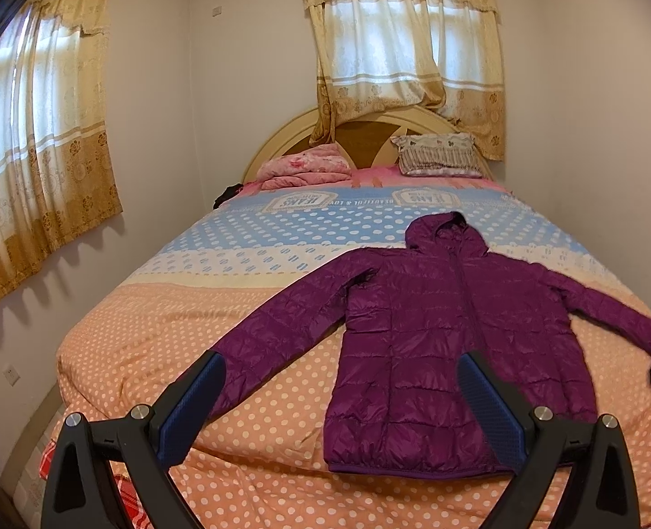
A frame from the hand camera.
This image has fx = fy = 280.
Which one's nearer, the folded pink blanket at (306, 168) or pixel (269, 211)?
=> Pixel (269, 211) is closest.
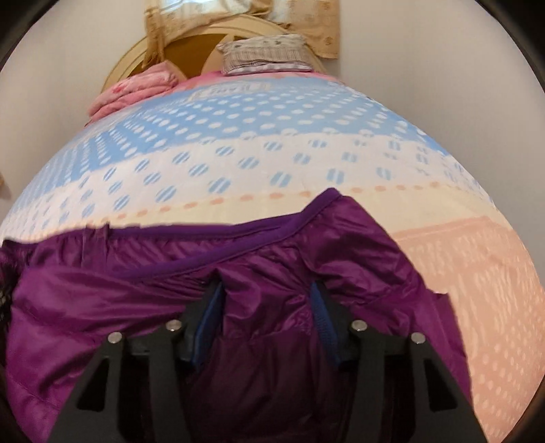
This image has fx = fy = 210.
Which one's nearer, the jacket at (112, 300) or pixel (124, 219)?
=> The jacket at (112, 300) is closest.
